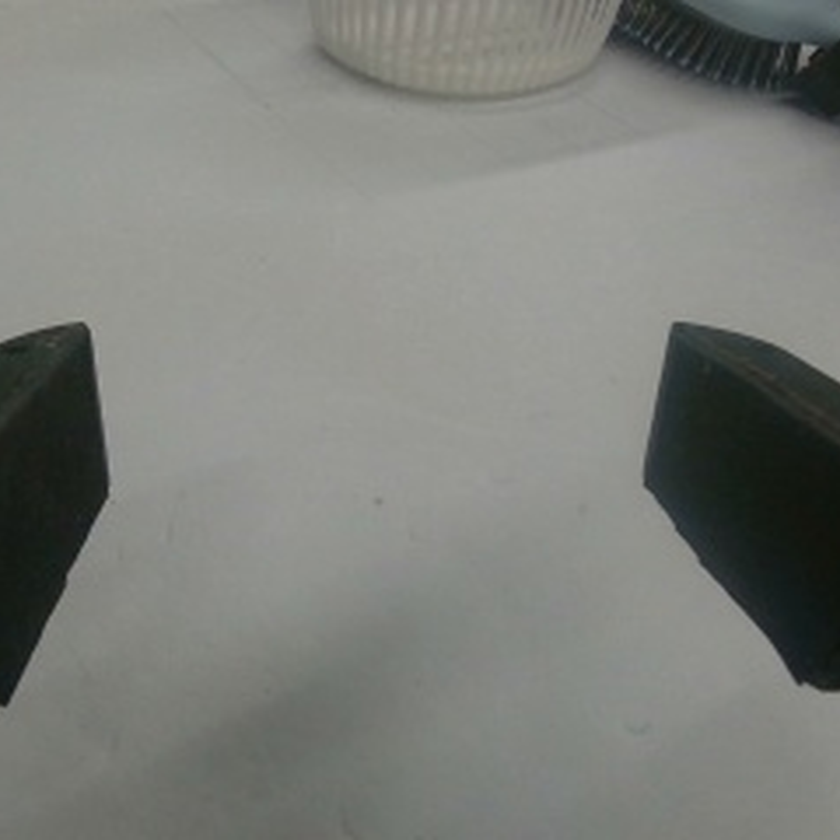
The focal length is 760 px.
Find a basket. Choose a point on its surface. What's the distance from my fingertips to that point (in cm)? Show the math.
Where the fingertips would meet: at (373, 387), depth: about 10.8 cm
Basket: at (463, 40), depth: about 26.6 cm
Forward = object depth - fingertip depth = 26.6 - 10.8 = 15.8 cm
Right of the fingertips: about 3.9 cm
Down from the fingertips: about -12.9 cm
Total distance = sqrt(forward^2 + right^2 + down^2) = sqrt(15.8^2 + 3.9^2 + (-12.9)^2) = 20.8 cm
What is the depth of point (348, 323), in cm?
19.5
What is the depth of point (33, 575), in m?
0.09
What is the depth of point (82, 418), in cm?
9.9
